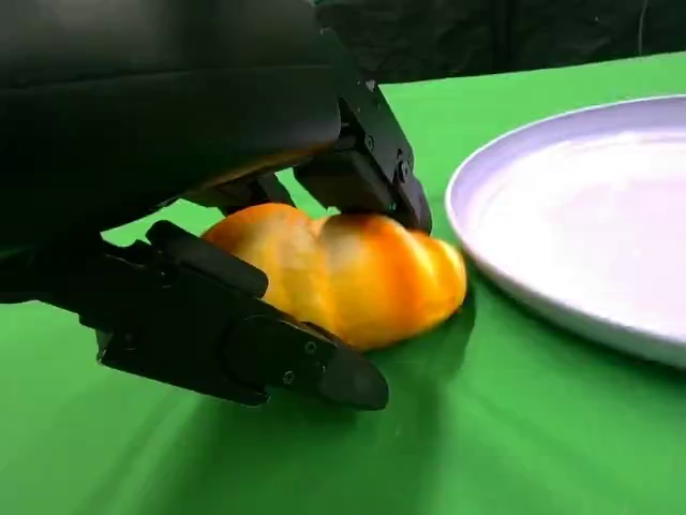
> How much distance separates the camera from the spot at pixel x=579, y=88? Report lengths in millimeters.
about 358 mm
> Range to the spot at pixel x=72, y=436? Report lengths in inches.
about 6.0 in
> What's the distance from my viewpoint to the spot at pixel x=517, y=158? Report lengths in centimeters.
about 23.7 cm
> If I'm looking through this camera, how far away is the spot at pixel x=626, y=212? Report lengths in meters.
about 0.186 m
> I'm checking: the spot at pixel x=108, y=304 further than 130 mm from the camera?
no
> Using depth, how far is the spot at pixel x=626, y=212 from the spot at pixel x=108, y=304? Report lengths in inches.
about 8.0 in
